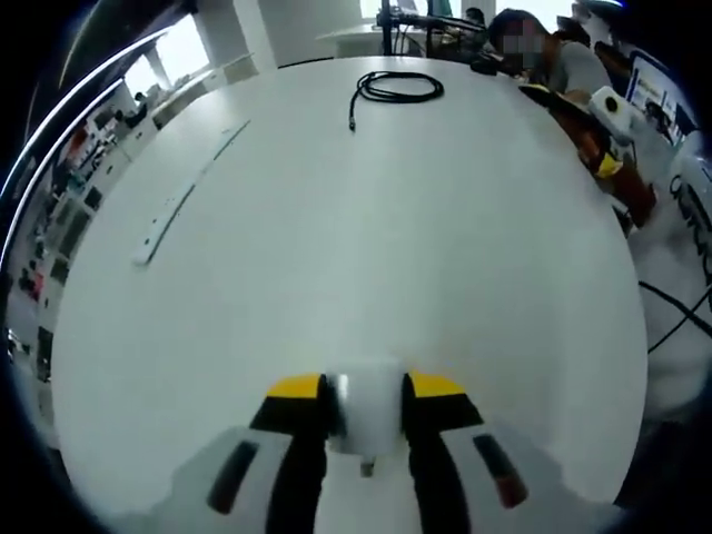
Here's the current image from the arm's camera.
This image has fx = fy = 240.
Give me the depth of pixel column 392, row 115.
roughly 0.267 metres

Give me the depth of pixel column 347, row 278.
roughly 0.162 metres

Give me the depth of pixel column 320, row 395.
roughly 0.089 metres

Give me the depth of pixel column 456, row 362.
roughly 0.128 metres

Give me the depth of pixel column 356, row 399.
roughly 0.087 metres

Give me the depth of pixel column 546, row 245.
roughly 0.156 metres

